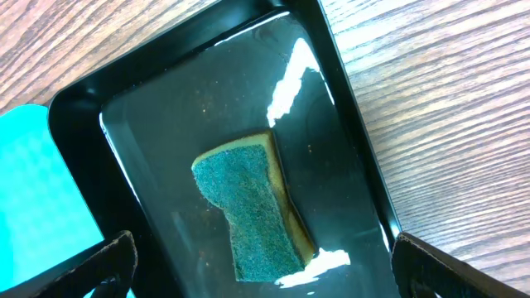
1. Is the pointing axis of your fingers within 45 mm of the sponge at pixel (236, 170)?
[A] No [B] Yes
B
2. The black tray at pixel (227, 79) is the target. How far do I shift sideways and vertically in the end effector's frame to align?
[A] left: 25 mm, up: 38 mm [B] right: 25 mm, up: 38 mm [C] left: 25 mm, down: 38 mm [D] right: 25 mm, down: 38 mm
A
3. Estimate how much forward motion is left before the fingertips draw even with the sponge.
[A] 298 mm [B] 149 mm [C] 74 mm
C
